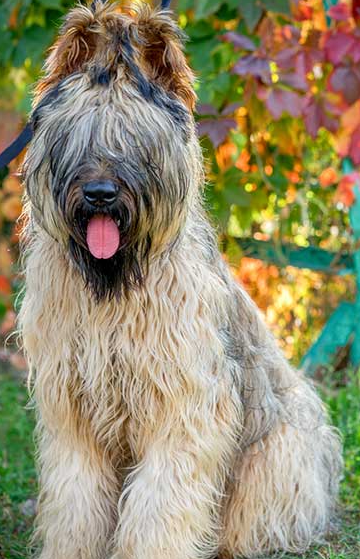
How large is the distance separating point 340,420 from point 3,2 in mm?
3095

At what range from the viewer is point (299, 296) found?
6615 mm

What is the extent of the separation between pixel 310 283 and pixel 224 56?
1.87 m

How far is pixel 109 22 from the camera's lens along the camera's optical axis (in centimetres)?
326

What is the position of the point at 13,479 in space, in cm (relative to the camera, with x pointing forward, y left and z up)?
(497, 82, -99)

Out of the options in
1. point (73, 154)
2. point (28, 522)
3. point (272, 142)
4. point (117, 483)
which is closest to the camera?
point (73, 154)

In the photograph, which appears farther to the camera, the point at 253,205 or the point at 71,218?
the point at 253,205

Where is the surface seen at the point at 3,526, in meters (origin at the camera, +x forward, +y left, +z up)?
(4.41, 0.77, -1.08)

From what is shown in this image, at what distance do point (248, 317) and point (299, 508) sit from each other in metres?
0.81

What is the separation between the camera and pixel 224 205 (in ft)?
18.8

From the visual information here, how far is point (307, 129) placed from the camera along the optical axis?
17.4 feet

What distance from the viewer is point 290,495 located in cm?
403

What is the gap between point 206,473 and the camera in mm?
3636

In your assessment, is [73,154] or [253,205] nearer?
[73,154]

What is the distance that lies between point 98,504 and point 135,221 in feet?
3.71

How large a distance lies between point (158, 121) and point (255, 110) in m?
2.35

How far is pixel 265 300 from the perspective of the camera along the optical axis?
21.6 ft

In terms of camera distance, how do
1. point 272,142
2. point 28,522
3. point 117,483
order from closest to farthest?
point 117,483
point 28,522
point 272,142

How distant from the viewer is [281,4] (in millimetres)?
5115

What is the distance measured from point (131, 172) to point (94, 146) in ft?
0.46

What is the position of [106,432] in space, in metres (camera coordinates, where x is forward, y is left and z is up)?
(3.59, 0.26, -0.55)

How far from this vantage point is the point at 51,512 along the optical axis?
3.70 meters
